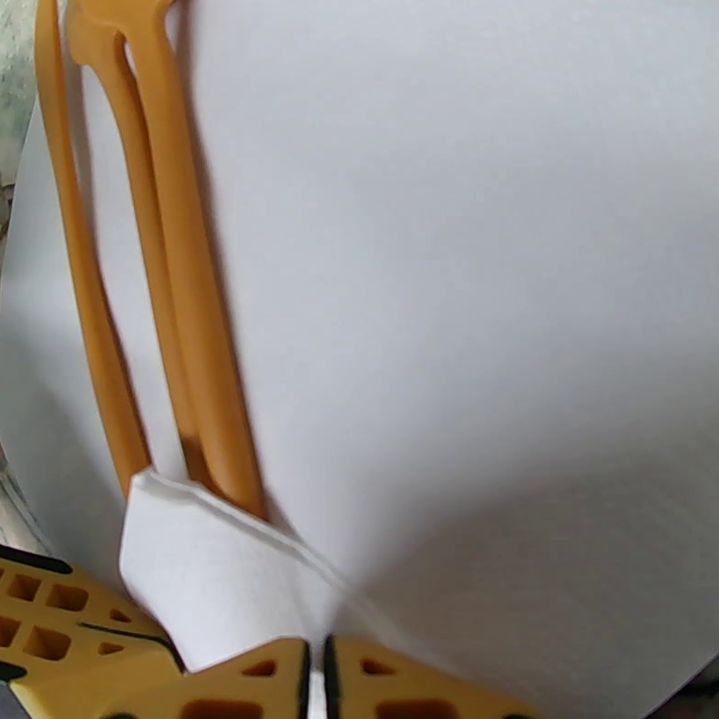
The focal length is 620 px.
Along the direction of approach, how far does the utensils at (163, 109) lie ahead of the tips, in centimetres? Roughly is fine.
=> Around 5 centimetres
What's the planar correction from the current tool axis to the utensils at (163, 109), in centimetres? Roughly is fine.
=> Left: 3 centimetres, up: 7 centimetres
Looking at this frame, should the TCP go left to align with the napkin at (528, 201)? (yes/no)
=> No
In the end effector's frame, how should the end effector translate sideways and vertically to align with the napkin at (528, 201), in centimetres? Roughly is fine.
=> Right: 2 centimetres, up: 6 centimetres
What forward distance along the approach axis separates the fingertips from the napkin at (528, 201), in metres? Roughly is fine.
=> Around 0.01 metres
